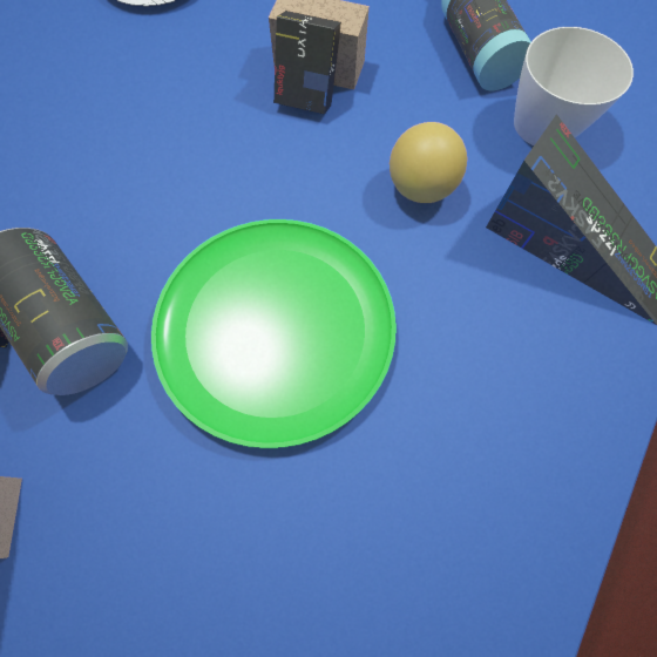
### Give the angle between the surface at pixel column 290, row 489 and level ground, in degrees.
roughly 0°

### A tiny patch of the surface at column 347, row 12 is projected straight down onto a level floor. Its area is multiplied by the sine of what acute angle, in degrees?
roughly 90°

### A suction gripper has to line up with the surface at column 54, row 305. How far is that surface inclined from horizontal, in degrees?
roughly 21°

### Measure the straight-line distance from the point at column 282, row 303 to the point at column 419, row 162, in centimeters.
roughly 16.1 centimetres

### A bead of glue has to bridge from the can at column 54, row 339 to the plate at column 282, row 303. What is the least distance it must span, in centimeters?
roughly 1.7 centimetres

